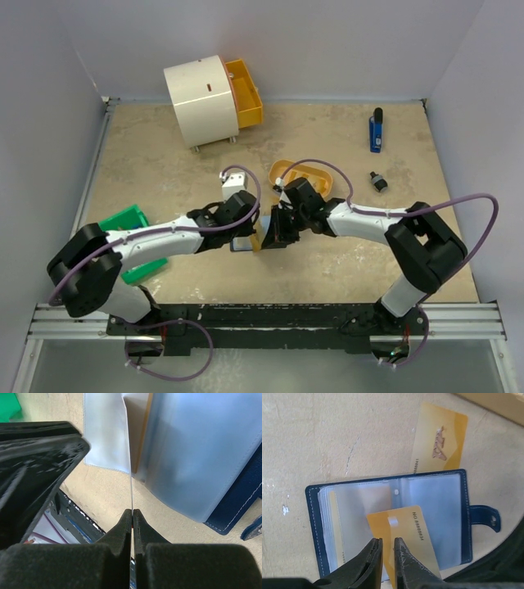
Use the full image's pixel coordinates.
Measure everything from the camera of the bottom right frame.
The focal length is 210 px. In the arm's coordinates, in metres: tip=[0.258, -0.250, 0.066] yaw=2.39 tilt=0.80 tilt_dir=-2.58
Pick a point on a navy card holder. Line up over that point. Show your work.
Navy card holder: pixel (315, 529)
Spot straight below the gripper: (380, 534)
Offset right in the picture ≈ -0.057 m
Offset up in the picture ≈ 0.002 m
Picture right, in the arm's axes = (cos(yaw), sin(yaw)) = (cos(2.39), sin(2.39)) = (-0.731, 0.683)
Picture up, in the arm's axes = (-sin(yaw), cos(yaw)) = (-0.683, -0.731)
Move = offset right × picture right + offset up × picture up = -0.057 × (-0.731, 0.683) + 0.002 × (-0.683, -0.731) = (0.040, -0.040) m
Goal = tip + move = (0.258, -0.250) + (0.040, -0.040) = (0.298, -0.290) m
Distance to move = √(0.040² + (-0.040)²) = 0.057 m
Lined up already (within 0.02 m)? 0.057 ≥ 0.02, so no
